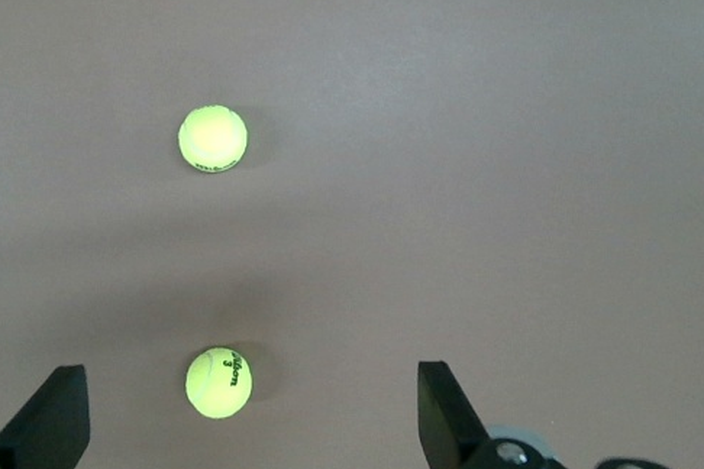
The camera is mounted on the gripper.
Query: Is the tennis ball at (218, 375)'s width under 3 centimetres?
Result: no
